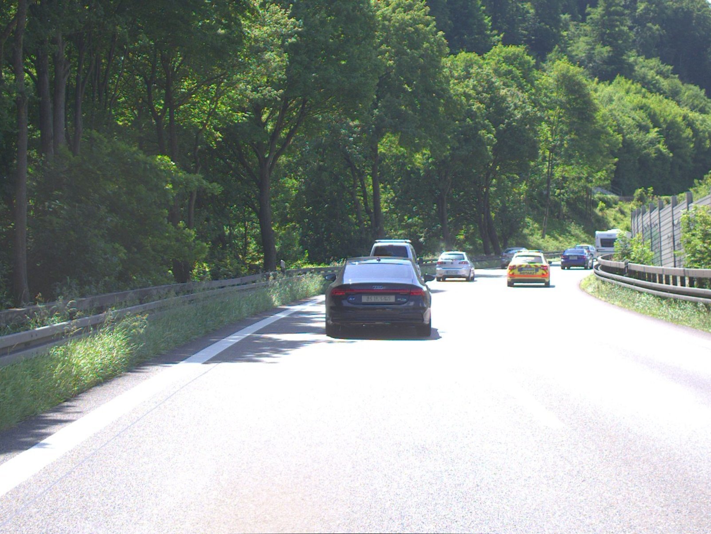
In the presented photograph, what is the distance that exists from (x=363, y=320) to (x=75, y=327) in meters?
9.27

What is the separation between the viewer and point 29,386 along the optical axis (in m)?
13.6

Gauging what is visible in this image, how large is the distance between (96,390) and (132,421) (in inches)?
121

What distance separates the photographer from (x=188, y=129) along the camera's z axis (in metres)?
49.1

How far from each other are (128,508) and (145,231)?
2671 centimetres

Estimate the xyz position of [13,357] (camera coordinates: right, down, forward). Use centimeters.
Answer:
(-299, 79, 1328)

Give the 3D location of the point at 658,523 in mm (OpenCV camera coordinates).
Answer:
(1722, 1445, 8656)

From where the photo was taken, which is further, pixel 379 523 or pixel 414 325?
pixel 414 325

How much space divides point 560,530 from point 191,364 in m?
12.0

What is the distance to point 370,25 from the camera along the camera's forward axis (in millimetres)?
60720

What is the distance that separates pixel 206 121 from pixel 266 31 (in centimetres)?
885

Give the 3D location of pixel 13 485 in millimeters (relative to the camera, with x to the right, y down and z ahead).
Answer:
(-2190, 1393, 9769)

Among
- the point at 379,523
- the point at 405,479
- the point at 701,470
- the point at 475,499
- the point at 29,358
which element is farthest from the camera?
the point at 29,358

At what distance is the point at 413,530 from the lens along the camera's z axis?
8251 millimetres

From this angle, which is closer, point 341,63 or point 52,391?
point 52,391

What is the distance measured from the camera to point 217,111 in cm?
5539

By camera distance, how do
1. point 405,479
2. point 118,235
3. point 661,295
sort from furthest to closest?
1. point 661,295
2. point 118,235
3. point 405,479

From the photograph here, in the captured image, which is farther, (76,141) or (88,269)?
(76,141)

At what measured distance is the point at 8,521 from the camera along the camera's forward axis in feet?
27.8

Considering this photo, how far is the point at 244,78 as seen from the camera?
166ft

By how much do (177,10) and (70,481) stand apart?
3714 cm

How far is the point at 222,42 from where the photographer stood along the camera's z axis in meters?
43.5

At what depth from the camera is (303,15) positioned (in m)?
59.7
